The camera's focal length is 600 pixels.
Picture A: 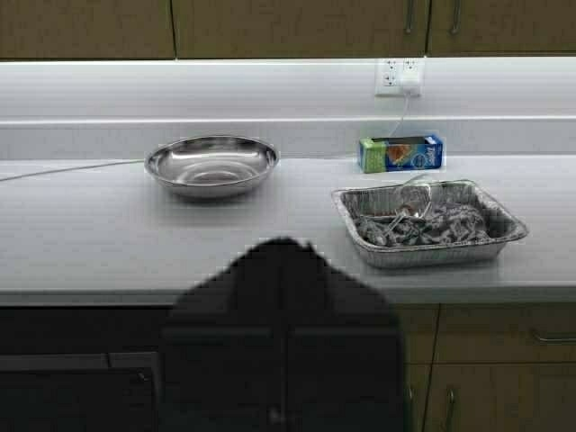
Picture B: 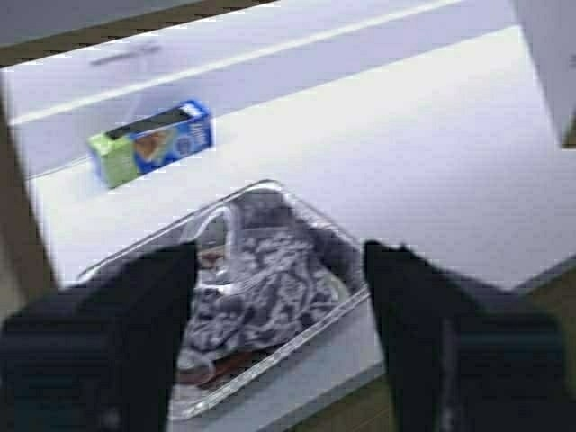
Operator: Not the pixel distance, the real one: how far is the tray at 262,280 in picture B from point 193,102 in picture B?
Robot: Looks like 15.2 inches.
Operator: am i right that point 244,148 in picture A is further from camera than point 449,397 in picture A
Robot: yes
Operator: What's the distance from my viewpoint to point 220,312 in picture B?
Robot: About 25.0 inches.
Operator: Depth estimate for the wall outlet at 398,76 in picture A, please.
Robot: Roughly 51.5 inches.
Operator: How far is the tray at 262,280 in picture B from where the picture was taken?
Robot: Maybe 26.0 inches.
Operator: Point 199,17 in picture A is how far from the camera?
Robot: The depth is 37.4 inches.
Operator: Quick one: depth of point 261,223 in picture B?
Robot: 29.3 inches.
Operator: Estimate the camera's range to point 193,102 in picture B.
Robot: 36.5 inches, roughly.
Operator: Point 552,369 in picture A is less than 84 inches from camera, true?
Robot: yes
